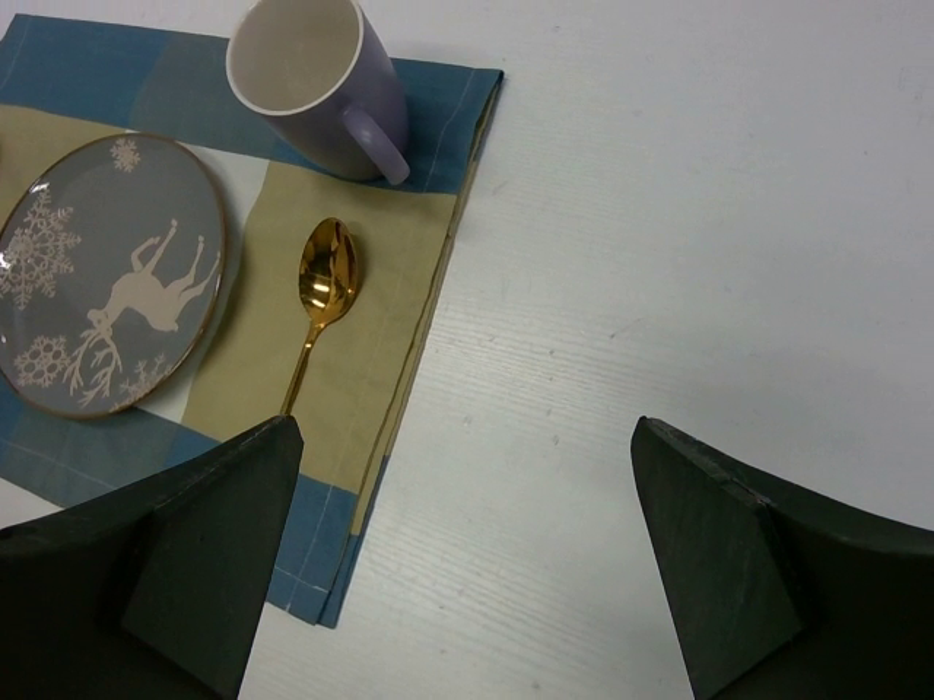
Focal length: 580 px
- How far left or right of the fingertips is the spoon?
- 3.7 inches left
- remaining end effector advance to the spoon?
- 6.9 inches
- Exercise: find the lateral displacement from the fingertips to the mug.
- 3.7 inches left
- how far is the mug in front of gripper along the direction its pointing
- 10.8 inches
